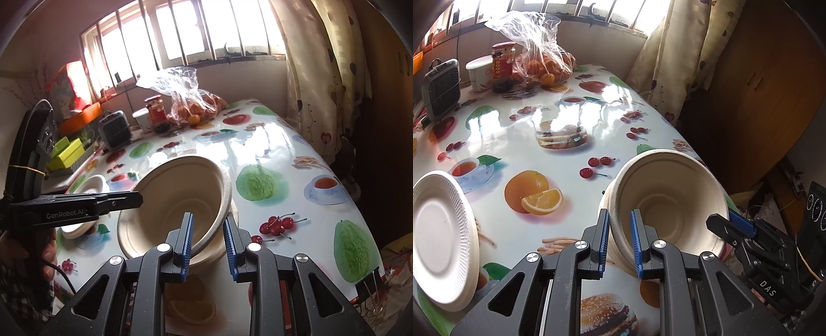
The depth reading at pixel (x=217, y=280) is 15.6 centimetres.
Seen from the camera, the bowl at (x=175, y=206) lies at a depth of 18.8 centimetres.
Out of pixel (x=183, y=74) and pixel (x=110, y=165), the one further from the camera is pixel (x=183, y=74).
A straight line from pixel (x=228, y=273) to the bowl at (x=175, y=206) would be 10.4 centimetres long.
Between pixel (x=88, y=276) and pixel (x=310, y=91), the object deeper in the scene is pixel (x=310, y=91).
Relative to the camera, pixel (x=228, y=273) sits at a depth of 16.1 centimetres.
